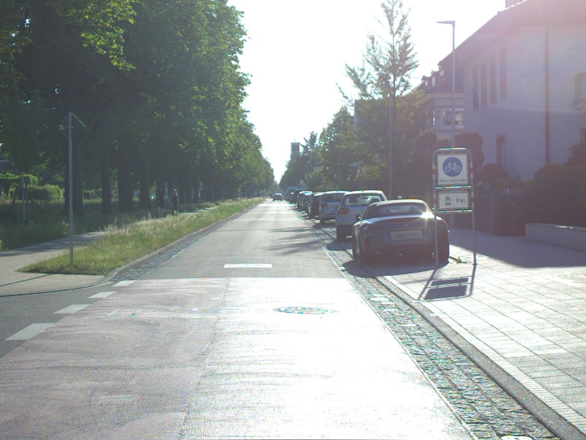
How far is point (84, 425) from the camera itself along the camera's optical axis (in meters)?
8.39

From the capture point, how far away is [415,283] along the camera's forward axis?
21067mm

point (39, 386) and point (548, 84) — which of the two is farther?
point (548, 84)

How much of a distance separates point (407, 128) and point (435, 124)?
2.26m

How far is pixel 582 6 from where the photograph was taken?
154ft

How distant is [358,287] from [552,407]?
11609 mm

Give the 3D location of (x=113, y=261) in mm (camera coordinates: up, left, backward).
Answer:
(-880, 3856, -26993)

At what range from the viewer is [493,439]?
7.91 metres

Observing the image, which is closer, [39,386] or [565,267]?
[39,386]

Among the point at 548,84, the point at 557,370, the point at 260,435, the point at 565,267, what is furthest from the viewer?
the point at 548,84

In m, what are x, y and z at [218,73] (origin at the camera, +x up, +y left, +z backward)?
(6.04, 3.07, -51.96)

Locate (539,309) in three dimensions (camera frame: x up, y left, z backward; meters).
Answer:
(-1.09, -3.03, -15.43)

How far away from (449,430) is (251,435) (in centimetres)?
130

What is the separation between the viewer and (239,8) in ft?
250

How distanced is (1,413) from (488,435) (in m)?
3.41

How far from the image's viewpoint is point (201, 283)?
70.3 ft

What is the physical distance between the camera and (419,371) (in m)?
10.9

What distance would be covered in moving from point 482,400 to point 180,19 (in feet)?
156

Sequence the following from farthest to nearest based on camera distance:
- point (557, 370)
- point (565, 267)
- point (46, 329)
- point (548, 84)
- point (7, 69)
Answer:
point (548, 84) > point (7, 69) > point (565, 267) > point (46, 329) > point (557, 370)

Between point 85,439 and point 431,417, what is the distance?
2333 mm

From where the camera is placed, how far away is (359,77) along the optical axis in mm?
75623

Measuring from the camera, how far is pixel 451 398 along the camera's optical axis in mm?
9487

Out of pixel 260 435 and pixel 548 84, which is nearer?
pixel 260 435
